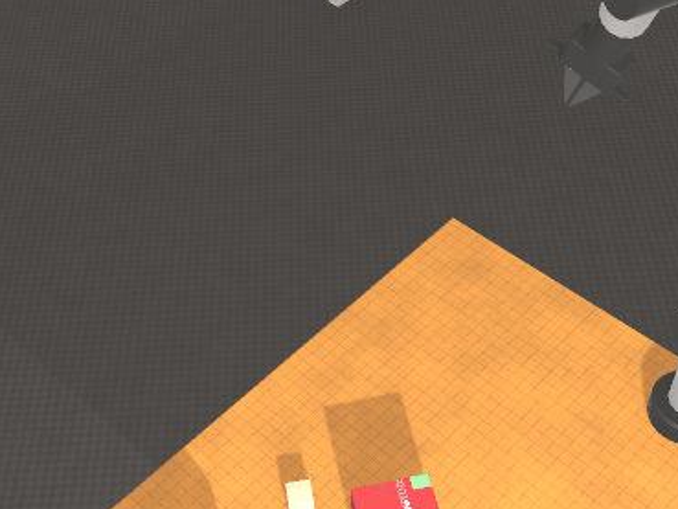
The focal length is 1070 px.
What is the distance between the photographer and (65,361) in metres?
2.51

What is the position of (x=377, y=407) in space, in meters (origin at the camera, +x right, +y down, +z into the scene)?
(0.047, 0.187, 1.295)

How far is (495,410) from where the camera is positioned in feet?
4.22

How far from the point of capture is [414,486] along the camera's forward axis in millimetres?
1130

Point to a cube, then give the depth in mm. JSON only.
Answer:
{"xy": [300, 497], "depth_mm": 1184}

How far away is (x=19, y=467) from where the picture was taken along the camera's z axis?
7.616ft

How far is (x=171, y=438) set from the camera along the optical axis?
2.36 metres

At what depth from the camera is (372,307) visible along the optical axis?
1400 mm

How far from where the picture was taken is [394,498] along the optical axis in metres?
1.12

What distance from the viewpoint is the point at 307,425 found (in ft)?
4.20
